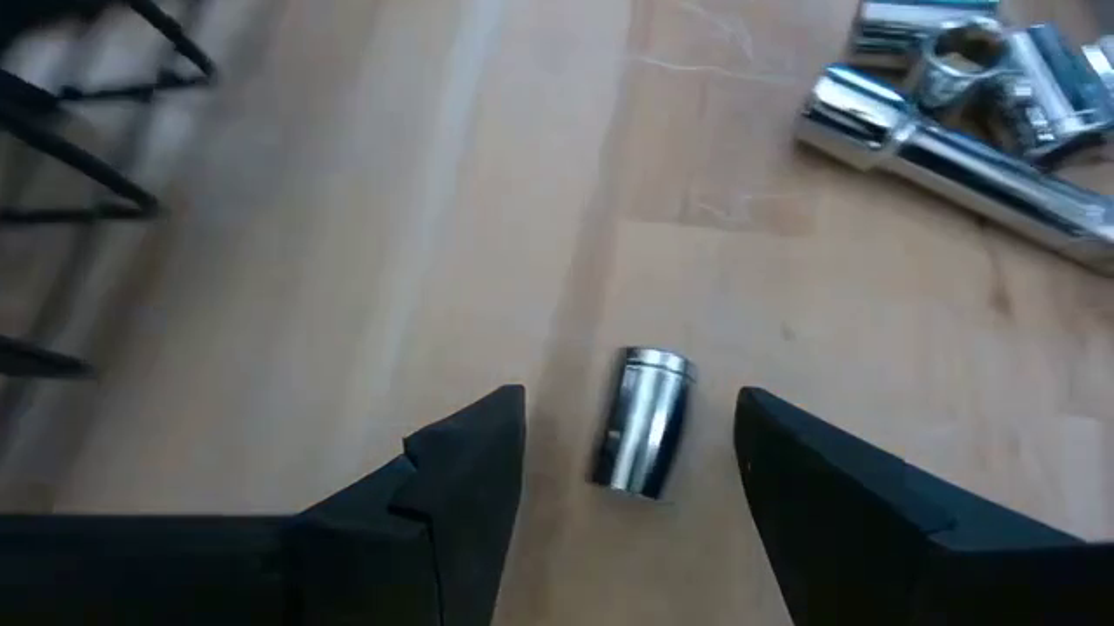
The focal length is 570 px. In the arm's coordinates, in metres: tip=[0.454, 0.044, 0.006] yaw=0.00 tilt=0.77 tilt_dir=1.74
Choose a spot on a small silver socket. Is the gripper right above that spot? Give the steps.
Small silver socket: at (643, 423)
Spot straight below the gripper: (614, 417)
Error right in the picture ≈ 0.006 m
Error up in the picture ≈ -0.002 m
Picture right, in the arm's axes = (cos(yaw), sin(yaw)) = (cos(0.00), sin(0.00)) = (1.000, 0.000)
Picture up, in the arm's axes = (-sin(yaw), cos(yaw)) = (0.000, 1.000)
Move = error right · picture right + error up · picture up = 0.006 · (1.000, 0.000) + (-0.002) · (0.000, 1.000) = (0.006, -0.002) m
Goal = tip + move = (0.454, 0.044) + (0.006, -0.002) = (0.460, 0.042) m
Length of the move = √(0.006² + (-0.002)²) = 0.006 m
Lined up (within 0.02 m)? 0.006 < 0.02, so yes
